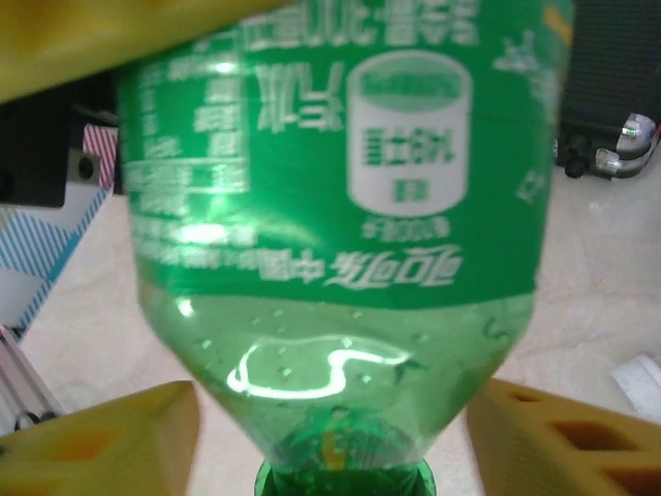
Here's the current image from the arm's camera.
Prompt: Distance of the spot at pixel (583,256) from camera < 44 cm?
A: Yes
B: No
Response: A

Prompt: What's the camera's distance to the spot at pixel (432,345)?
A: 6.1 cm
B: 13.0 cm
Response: A

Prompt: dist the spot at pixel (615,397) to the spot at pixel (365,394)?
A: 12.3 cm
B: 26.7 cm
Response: B

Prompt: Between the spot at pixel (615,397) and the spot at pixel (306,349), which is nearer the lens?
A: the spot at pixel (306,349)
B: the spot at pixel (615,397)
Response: A

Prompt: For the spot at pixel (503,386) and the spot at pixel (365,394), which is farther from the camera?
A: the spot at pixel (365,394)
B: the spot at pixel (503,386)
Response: B

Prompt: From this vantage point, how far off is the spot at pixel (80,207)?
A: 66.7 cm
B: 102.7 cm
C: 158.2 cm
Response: A

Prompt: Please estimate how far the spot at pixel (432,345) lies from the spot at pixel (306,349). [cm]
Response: 1.9 cm

